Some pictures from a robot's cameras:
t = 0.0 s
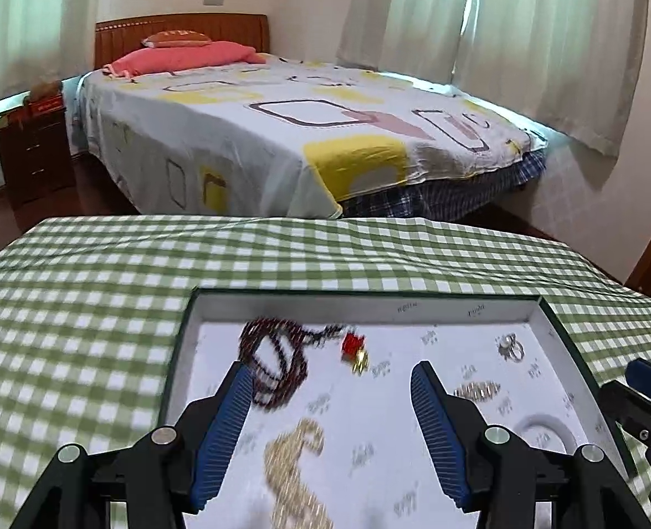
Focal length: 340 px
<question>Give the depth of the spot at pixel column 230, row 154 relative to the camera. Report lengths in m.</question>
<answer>Around 0.536 meters.</answer>
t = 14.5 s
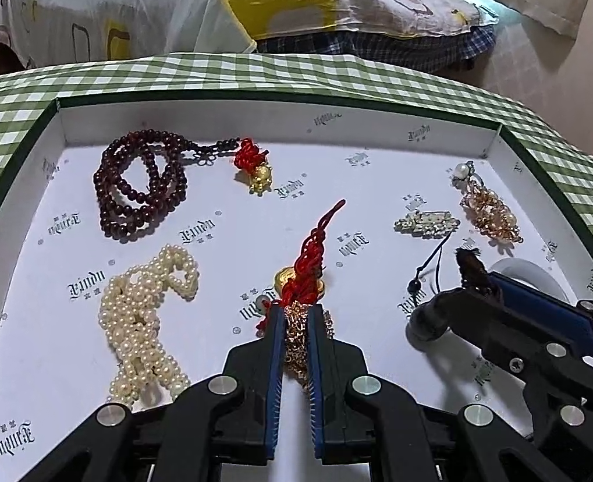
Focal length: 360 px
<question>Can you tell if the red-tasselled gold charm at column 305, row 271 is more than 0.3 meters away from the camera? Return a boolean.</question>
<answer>False</answer>
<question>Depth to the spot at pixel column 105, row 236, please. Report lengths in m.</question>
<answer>Around 0.157 meters.</answer>
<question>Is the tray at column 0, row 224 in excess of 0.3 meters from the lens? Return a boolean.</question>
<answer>False</answer>
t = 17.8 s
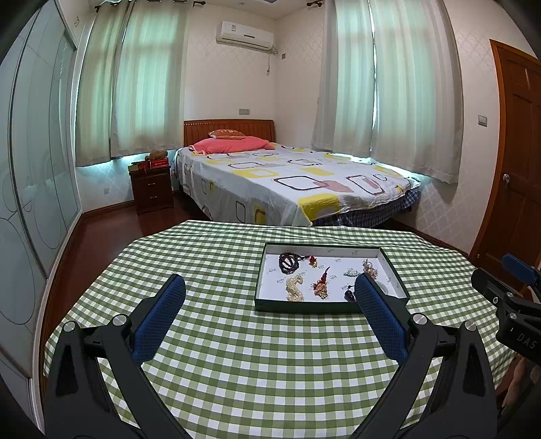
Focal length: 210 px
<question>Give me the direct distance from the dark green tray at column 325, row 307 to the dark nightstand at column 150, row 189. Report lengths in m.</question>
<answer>Around 2.145 meters.</answer>
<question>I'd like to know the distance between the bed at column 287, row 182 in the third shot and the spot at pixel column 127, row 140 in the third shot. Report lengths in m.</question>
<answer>Around 1.985 meters.</answer>
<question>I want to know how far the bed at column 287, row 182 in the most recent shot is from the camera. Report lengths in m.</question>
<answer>Around 0.976 meters.</answer>
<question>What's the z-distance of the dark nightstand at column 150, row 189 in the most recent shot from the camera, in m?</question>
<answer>Around 1.938 meters.</answer>
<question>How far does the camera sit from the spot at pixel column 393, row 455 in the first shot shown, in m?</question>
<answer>Around 0.197 meters.</answer>
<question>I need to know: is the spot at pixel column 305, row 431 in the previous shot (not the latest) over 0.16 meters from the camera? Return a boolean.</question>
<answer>False</answer>
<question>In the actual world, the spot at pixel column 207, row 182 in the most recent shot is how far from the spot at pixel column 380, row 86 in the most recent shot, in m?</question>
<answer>Around 1.790 meters.</answer>
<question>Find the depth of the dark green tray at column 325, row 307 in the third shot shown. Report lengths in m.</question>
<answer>Around 0.363 meters.</answer>
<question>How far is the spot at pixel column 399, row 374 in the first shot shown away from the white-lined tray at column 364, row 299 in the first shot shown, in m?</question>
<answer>Around 0.066 meters.</answer>
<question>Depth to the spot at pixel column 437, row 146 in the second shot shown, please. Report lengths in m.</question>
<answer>Around 0.254 meters.</answer>
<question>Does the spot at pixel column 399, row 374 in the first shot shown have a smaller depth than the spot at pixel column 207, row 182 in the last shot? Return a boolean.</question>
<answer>True</answer>
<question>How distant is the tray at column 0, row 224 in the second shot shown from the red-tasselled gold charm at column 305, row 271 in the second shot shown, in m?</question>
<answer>Around 0.143 meters.</answer>
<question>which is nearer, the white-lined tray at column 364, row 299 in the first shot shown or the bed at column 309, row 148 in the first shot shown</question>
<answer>The white-lined tray.</answer>
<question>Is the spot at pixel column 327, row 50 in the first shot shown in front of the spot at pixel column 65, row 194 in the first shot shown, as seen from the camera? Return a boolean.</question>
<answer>False</answer>
